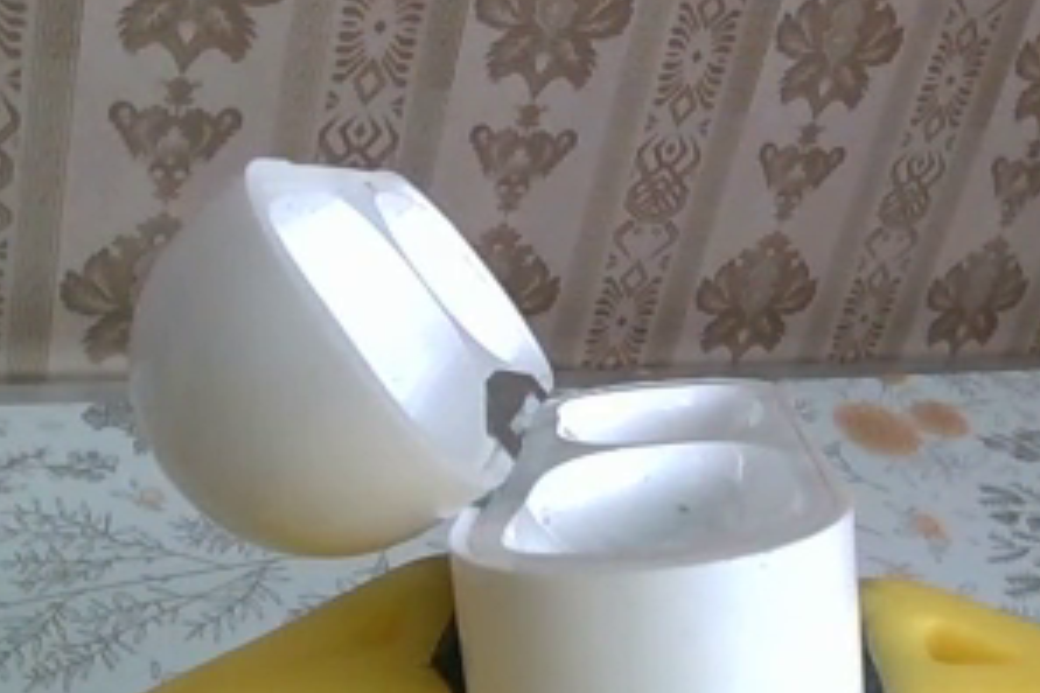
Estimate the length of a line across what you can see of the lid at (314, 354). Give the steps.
True span ≈ 2.1 cm
Edges: (189, 219), (457, 509)
Span in pixels = √((457 - 189)² + (509 - 219)²) = 395 px
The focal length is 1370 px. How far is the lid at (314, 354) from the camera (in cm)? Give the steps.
Depth = focal length × true span / span in pixels = 1370 × 2.1 / 395 = 7.3 cm
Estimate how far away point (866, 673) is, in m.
0.08
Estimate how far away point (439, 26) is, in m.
0.54
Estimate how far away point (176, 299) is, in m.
0.07
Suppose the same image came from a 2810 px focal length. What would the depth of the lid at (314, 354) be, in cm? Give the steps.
Depth = focal length × true span / span in pixels = 2810 × 2.1 / 395 = 14.9 cm
